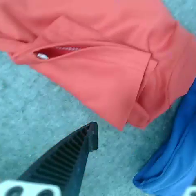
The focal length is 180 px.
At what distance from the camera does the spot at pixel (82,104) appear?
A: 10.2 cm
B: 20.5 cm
B
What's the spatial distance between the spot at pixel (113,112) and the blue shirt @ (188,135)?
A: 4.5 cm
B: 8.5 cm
B
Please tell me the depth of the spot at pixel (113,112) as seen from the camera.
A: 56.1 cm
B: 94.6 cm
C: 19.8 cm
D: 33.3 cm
C
